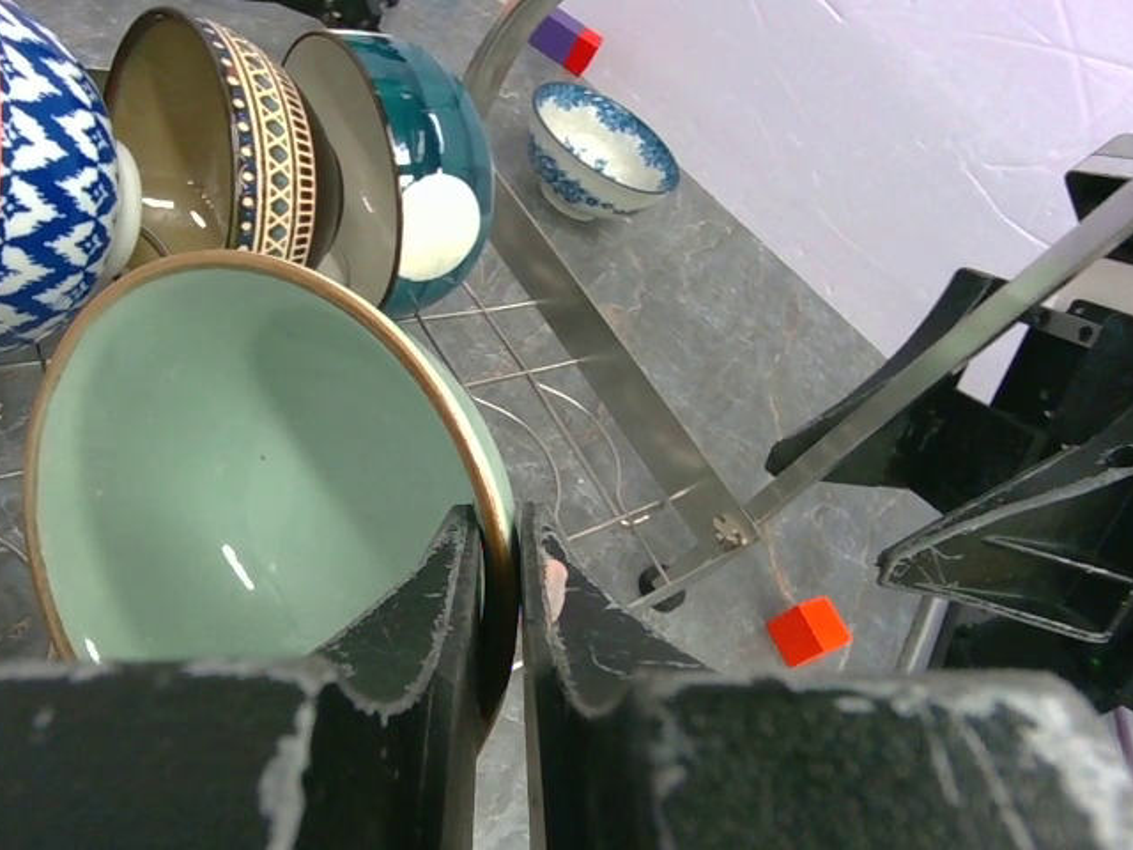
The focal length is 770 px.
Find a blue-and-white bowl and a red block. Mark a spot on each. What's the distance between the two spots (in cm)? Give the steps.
Blue-and-white bowl: pixel (606, 140), depth ≈ 58.0 cm
Red block: pixel (809, 633), depth ≈ 37.7 cm
Offset across the image ≈ 32.8 cm
Depth offset = 58.0 - 37.7 = 20.3 cm
Straight-line distance = √(offset across the image² + depth offset²) = √(32.8² + 20.3²) = 38.6 cm
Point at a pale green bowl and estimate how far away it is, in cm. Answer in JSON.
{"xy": [262, 447], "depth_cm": 18.3}
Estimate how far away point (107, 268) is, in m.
0.242
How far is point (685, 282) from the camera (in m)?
0.577
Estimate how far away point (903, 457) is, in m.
0.331
